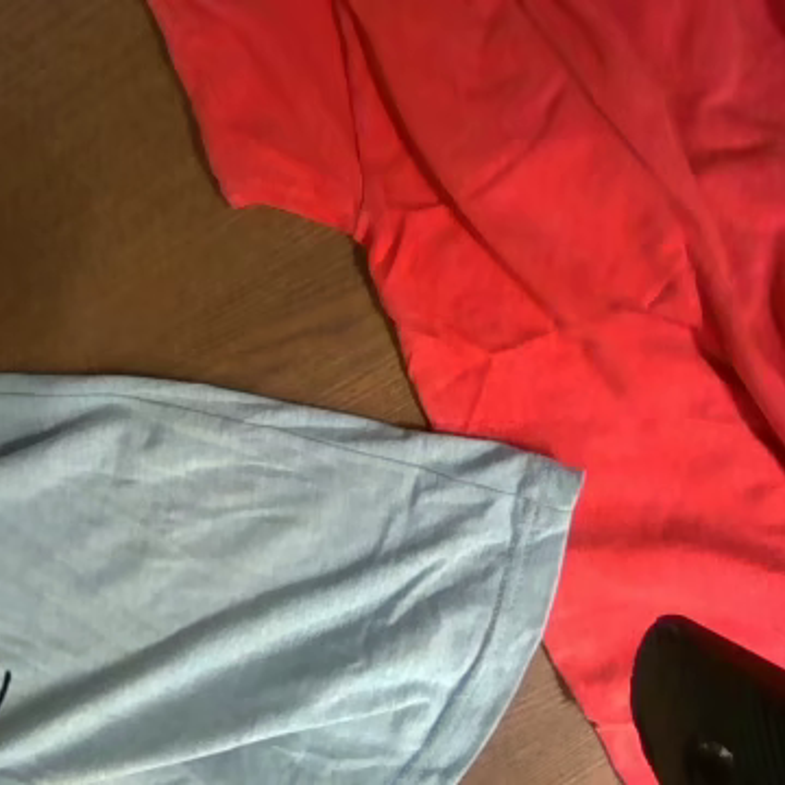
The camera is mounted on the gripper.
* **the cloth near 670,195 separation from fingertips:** 266 mm.
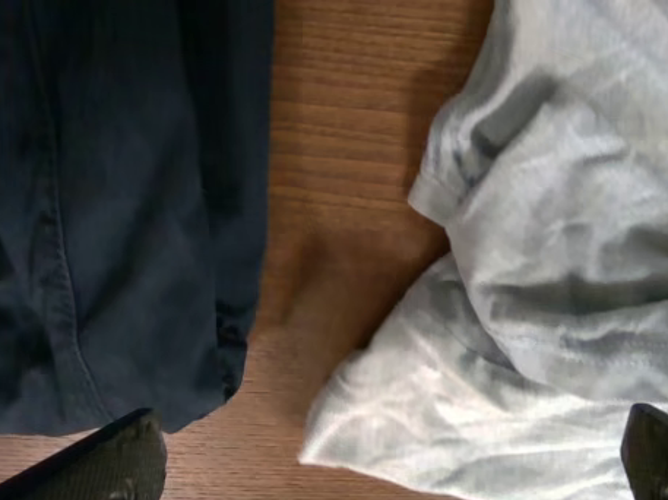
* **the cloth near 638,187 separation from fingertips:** 128 mm.
